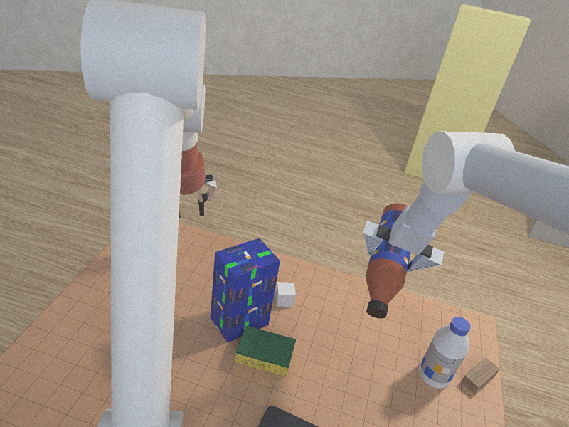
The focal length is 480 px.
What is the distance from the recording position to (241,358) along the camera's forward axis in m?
0.815

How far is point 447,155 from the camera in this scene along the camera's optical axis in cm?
54.3

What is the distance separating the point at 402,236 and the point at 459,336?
22.6 cm

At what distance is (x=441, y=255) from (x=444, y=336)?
0.161m

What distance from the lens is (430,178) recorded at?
22.69 inches

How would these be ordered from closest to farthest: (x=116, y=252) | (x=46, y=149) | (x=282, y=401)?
(x=116, y=252) < (x=282, y=401) < (x=46, y=149)

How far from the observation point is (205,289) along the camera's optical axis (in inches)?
37.48

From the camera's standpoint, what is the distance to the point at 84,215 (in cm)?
202.5

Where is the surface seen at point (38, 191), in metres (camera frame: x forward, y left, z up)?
(2.115, 1.073, 0.098)

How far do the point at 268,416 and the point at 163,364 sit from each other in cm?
35.4

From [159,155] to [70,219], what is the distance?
1801 millimetres

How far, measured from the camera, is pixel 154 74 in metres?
0.344

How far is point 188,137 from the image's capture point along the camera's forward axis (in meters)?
0.761

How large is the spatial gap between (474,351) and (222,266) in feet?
1.681

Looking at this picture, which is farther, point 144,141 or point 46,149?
point 46,149

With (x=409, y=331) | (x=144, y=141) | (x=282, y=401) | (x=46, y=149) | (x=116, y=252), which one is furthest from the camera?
(x=46, y=149)

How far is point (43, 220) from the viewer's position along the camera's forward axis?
77.50 inches

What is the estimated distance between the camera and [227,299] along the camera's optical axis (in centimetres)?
80.5

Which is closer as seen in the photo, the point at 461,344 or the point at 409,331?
the point at 461,344

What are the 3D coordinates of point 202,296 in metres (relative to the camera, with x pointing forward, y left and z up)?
(0.936, 0.159, -0.160)

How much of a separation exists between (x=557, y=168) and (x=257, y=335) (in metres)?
0.563

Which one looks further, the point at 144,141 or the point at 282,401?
the point at 282,401

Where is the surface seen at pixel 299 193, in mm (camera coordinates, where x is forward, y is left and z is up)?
(2383, -75, 96)
